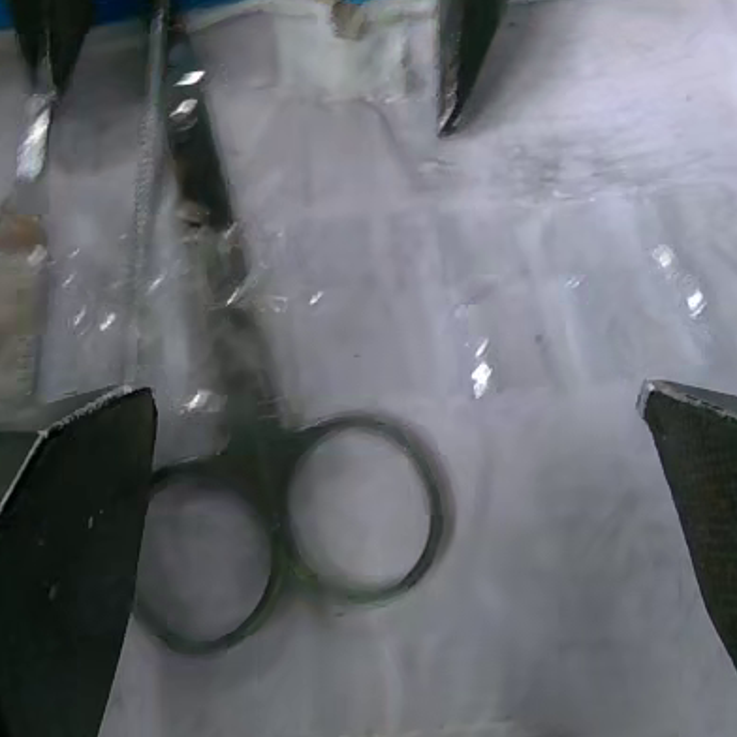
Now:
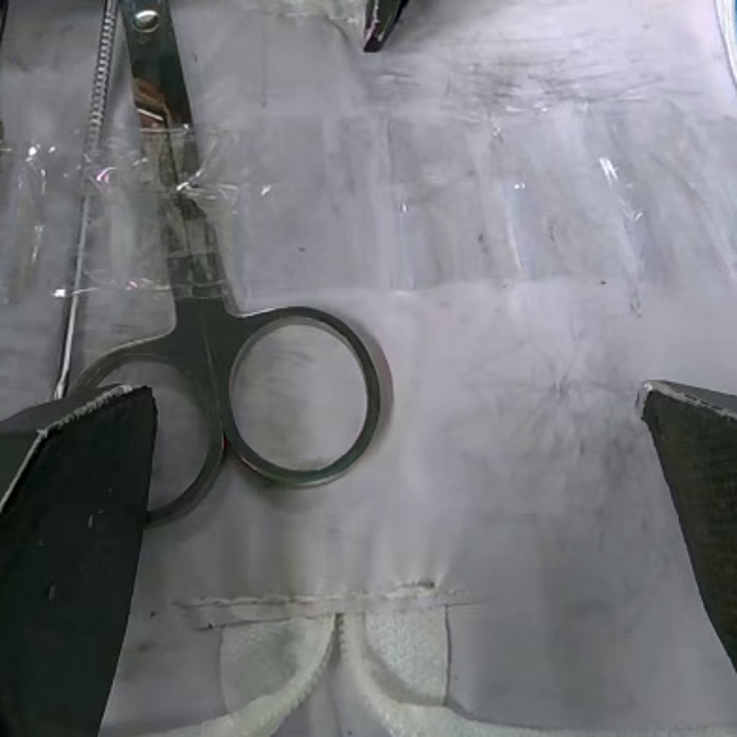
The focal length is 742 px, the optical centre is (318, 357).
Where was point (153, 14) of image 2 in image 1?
[189, 109]
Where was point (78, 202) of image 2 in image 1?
[127, 316]
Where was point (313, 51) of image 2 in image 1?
[353, 142]
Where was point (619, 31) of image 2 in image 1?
[664, 106]
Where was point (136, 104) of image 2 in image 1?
[177, 207]
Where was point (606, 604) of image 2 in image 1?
[691, 733]
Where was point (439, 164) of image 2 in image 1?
[490, 260]
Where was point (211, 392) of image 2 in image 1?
[274, 516]
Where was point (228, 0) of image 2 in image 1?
[264, 90]
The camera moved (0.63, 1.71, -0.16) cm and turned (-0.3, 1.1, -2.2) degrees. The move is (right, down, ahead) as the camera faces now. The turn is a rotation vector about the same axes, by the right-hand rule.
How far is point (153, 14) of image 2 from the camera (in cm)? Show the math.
Match in image 1: (189, 109)
Lens distortion: small
Without the rotation = (189, 109) rotated by (0.3, -1.1, 2.2) degrees = (184, 99)
Disparity in y = 99 - 14 = 85 px
Pixels from centre = 99 - 357 = -258 px
Depth = (focal length * move down - pixels from centre * move ahead) / disparity = (742 * 1.71 - (-258) * (-0.16)) / 85 = (1268.82 - 41.28) / 85 = 1227.54 / 85 = 14.4 cm
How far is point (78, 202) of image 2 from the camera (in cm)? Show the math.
Match in image 1: (127, 316)
Lens distortion: small
Without the rotation = (127, 316) rotated by (0.3, -1.1, 2.2) degrees = (113, 304)
Disparity in y = 304 - 202 = 102 px
Pixels from centre = 304 - 357 = -53 px
Depth = (focal length * move down - pixels from centre * move ahead) / disparity = (742 * 1.71 - (-53) * (-0.16)) / 102 = (1268.82 - 8.48) / 102 = 1260.34 / 102 = 12.4 cm
